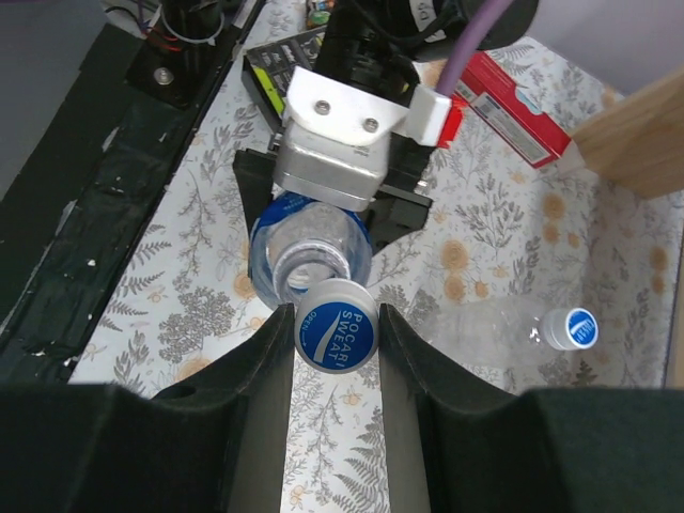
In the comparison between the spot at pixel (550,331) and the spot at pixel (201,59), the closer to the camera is the spot at pixel (550,331).
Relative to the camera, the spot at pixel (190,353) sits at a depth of 42 cm.
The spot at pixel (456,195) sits 54 cm from the camera.
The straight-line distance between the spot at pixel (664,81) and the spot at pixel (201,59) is 51 cm.
